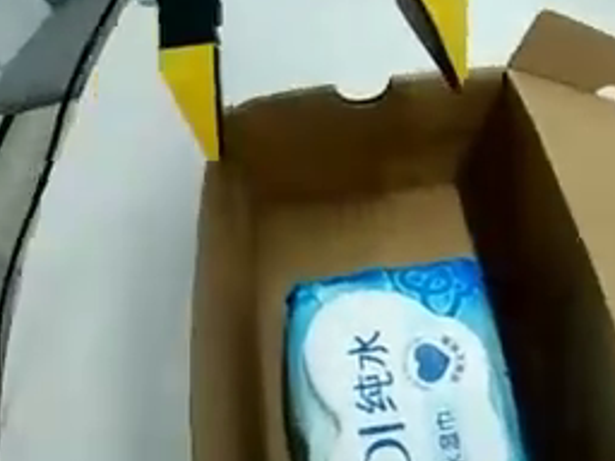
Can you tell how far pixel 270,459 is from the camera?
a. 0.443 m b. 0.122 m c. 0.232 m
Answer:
c.
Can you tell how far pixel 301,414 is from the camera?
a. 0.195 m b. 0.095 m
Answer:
a.
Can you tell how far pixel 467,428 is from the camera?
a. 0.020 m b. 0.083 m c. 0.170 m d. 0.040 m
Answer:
c.
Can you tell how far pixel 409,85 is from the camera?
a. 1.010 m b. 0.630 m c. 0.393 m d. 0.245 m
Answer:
d.
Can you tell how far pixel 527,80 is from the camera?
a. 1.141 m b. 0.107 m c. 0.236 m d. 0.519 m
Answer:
c.
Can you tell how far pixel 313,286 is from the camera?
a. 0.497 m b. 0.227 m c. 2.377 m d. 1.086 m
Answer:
b.
